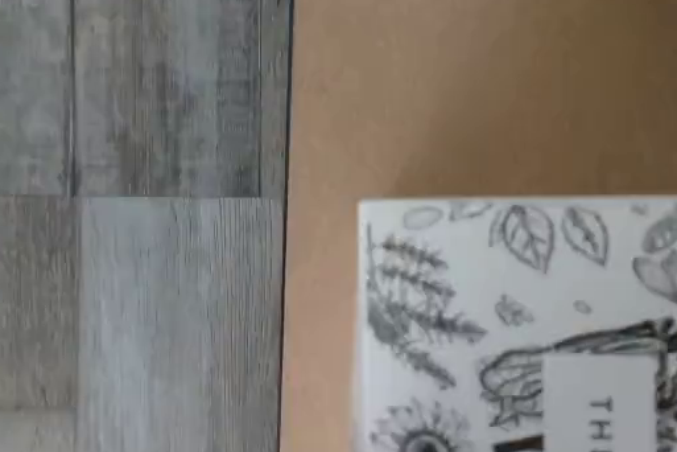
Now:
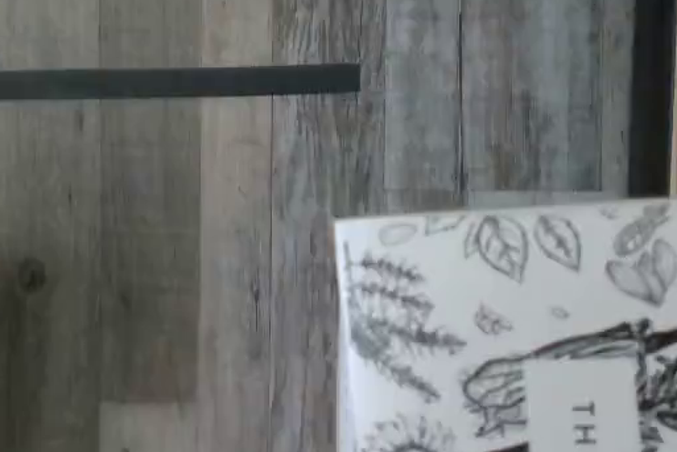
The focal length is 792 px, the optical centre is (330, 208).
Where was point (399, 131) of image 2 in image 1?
out of view
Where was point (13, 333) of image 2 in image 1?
out of view
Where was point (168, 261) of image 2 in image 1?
out of view
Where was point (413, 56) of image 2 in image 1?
[8, 10]
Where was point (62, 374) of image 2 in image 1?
out of view
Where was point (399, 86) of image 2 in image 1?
out of view
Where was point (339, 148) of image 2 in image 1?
out of view
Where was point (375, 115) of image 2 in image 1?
out of view
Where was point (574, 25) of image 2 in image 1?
out of view
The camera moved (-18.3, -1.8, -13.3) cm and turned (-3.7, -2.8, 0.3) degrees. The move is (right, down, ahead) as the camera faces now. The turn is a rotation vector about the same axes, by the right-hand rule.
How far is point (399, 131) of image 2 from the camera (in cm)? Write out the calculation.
Match in image 1: out of view, so can't triangulate
Depth by eye ~ 50.2 cm
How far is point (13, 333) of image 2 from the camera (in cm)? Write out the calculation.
Match in image 1: out of view, so can't triangulate
Depth by eye ~ 51.9 cm
